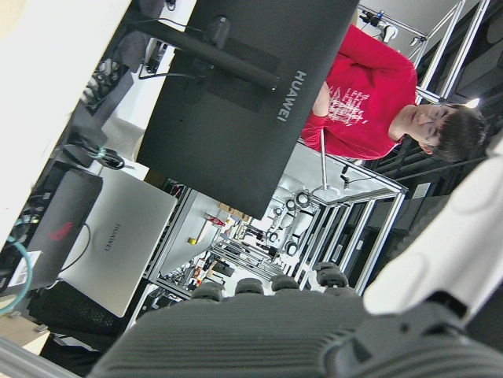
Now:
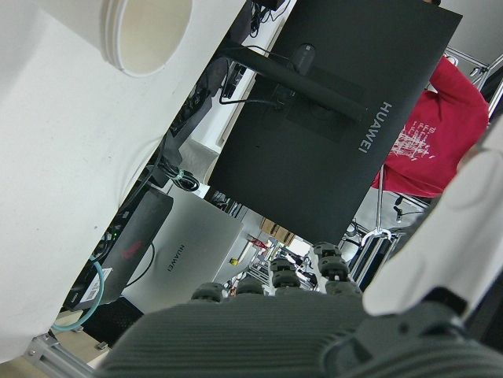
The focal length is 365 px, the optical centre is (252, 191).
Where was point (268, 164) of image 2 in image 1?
[193, 138]
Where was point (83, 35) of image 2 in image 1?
out of view
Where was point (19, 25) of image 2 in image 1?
out of view
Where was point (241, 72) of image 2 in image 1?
[164, 47]
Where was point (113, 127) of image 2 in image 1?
[7, 105]
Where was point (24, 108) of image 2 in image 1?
out of view
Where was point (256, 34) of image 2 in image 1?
[174, 7]
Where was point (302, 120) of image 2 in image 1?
[222, 92]
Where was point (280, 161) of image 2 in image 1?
[204, 133]
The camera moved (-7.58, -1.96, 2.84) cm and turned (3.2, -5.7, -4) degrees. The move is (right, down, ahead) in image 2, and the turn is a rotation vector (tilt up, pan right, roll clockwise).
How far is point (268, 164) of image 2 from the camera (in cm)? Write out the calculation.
Same point in image 1: (193, 138)
Lens distortion: small
Corrected for the turn = (193, 138) rotated by (-3.2, 5.7, 4) degrees = (233, 156)
Shift in x = 233 − 268 = -35 px
Pixels from centre = 233 − 252 = -19 px
Depth = (focal length × move right − pixels from centre × move ahead) / shift = (365 × (-7.58) − (-19) × 2.84) / (-35) = (-2766.7 − (-53.96)) / (-35) = -2712.74 / (-35) = 77.5 cm
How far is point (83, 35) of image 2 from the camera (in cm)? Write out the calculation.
Same point in image 1: out of view, so can't triangulate
Depth by eye ≈ 22.4 cm
